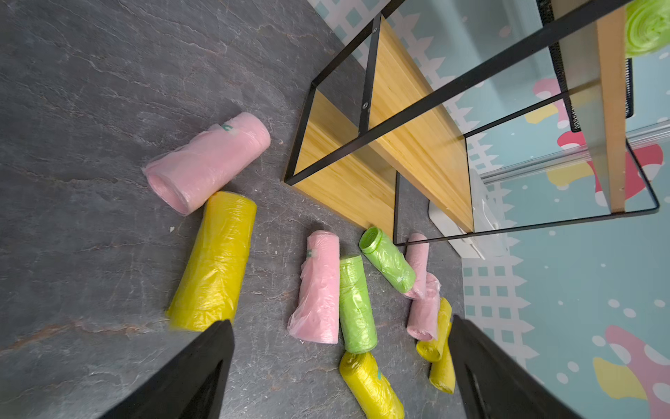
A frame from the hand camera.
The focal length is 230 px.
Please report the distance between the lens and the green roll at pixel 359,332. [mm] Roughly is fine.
350
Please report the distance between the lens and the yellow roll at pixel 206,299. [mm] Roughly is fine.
222
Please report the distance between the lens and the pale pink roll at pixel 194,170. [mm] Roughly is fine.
235
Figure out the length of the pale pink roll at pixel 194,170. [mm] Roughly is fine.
138
